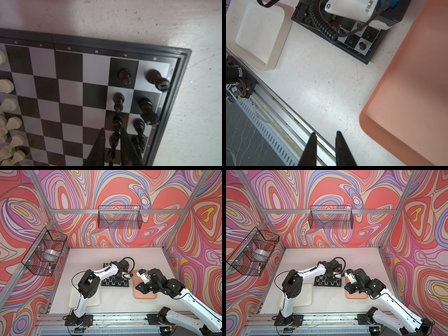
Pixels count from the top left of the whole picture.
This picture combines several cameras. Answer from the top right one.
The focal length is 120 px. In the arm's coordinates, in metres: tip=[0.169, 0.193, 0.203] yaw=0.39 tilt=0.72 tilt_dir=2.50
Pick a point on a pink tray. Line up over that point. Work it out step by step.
Pink tray: pixel (436, 84)
Going straight down, the gripper lands at: (359, 105)
Error right in the image ≈ 0.139 m
Error up in the image ≈ 0.042 m
Image right, in the arm's axes = (cos(yaw), sin(yaw)) = (cos(0.39), sin(0.39)) = (0.925, 0.380)
Image up, in the arm's axes = (-sin(yaw), cos(yaw)) = (-0.380, 0.925)
Move = error right · image right + error up · image up = 0.139 · (0.925, 0.380) + 0.042 · (-0.380, 0.925) = (0.113, 0.092) m
Target = tip + move = (0.169, 0.193) + (0.113, 0.092) = (0.282, 0.285) m
Length of the move = √(0.113² + 0.092²) = 0.146 m
Lined up before moving (within 0.02 m)? 0.146 ≥ 0.02, so no
